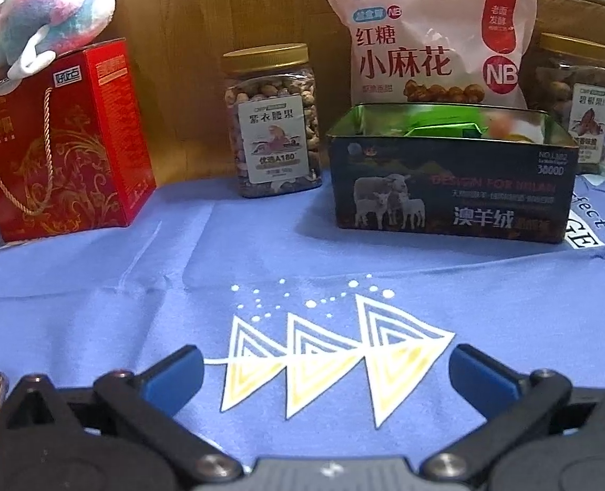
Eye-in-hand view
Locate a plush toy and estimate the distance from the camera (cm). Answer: (42, 12), 25.3 centimetres
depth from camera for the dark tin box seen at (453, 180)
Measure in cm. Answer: 28.2 centimetres
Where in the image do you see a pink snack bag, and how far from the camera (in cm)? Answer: (432, 43), 34.7 centimetres
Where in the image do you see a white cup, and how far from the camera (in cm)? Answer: I can't see the white cup here.
